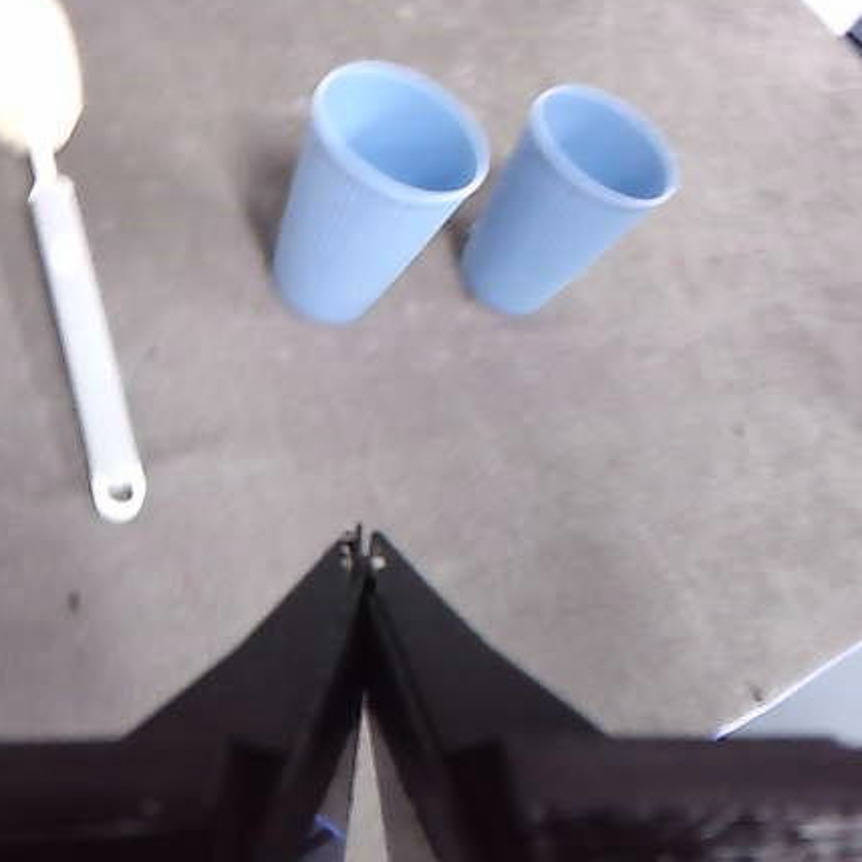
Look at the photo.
How big is the gap between the gripper tips and the handle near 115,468 (inches)? Answer in JSON. -> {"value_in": 10.2}
how much the gripper must go left-right, up-down and front-back for touching the cup near 393,158 (inches)? Answer in JSON. Use signs: + is right and up and forward. -> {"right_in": 0.6, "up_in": 0.6, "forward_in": 14.0}
